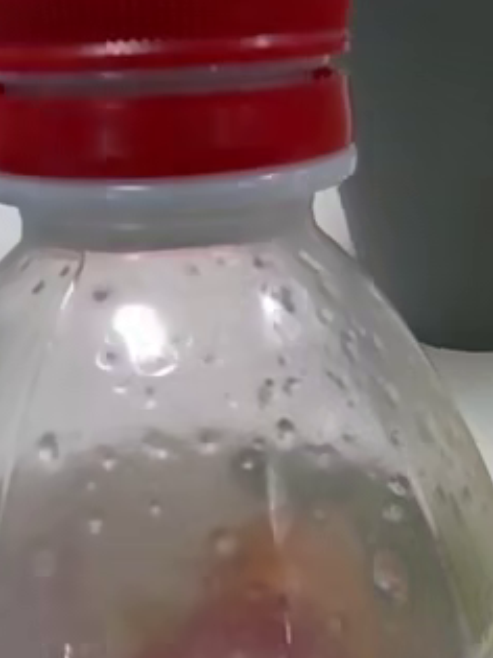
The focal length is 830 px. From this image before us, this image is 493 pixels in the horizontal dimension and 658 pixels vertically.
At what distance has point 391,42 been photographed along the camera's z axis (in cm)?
36.4

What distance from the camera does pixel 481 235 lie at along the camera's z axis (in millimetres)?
421

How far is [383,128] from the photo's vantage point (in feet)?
1.314

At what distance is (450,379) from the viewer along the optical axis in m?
0.470

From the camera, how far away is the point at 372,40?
36.8cm

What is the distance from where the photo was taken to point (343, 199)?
48.5 cm

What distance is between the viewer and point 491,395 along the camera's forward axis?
1.485 feet

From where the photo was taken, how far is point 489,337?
0.472 m
